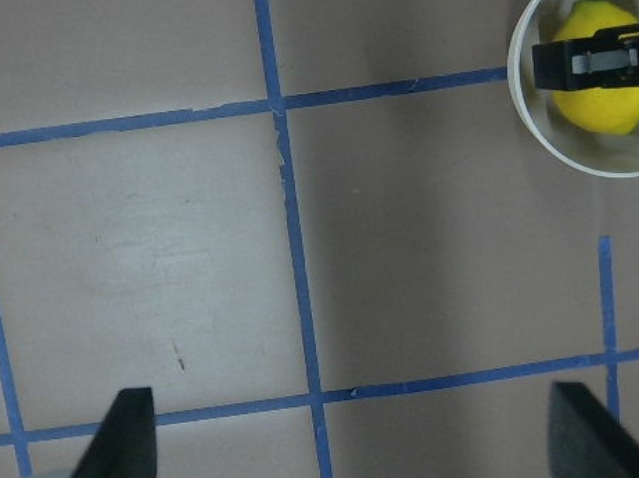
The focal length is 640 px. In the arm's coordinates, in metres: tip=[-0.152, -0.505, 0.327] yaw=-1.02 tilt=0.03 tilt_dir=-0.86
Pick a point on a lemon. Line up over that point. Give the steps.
Lemon: pixel (600, 110)
Spot straight below the gripper: (302, 195)
Error right in the image ≈ 0.200 m
Error up in the image ≈ 0.062 m
Image right, in the arm's axes = (cos(yaw), sin(yaw)) = (cos(-1.02), sin(-1.02)) = (0.523, -0.852)
Image up, in the arm's axes = (-sin(yaw), cos(yaw)) = (0.852, 0.523)
Move = error right × image right + error up × image up = 0.200 × (0.523, -0.852) + 0.062 × (0.852, 0.523) = (0.157, -0.138) m
Goal = tip + move = (-0.152, -0.505) + (0.157, -0.138) = (0.005, -0.643) m
Length of the move = √(0.157² + (-0.138)²) = 0.209 m
Already lined up (within 0.02 m)? 0.209 ≥ 0.02, so no
